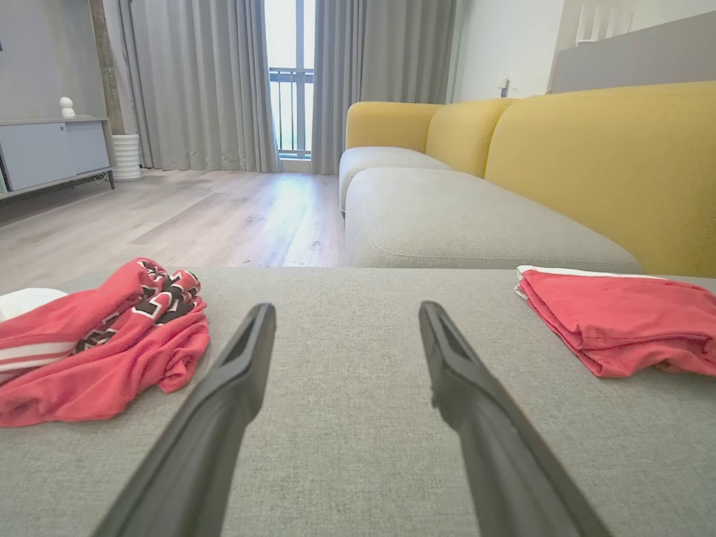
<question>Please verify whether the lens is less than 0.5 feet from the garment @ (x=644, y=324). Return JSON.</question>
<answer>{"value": false}</answer>
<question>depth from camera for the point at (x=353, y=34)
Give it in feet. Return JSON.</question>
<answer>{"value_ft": 10.9}</answer>
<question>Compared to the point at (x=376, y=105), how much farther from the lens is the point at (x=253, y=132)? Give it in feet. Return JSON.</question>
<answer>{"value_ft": 2.7}</answer>
